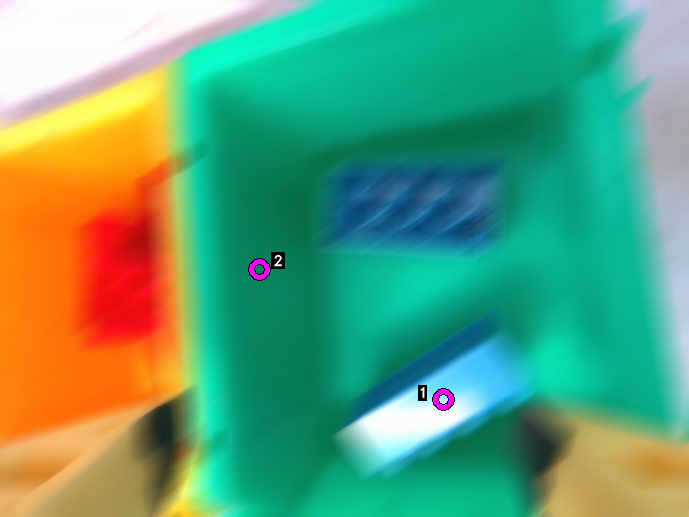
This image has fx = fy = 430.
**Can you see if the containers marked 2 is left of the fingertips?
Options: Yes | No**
Yes

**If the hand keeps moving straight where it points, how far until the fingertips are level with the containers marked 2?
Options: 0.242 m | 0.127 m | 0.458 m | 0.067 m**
0.067 m

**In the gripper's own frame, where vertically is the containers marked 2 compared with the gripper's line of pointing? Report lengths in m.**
0.004 m up.

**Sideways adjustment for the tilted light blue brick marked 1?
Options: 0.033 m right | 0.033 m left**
0.033 m right

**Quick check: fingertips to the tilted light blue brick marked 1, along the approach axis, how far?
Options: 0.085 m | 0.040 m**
0.040 m

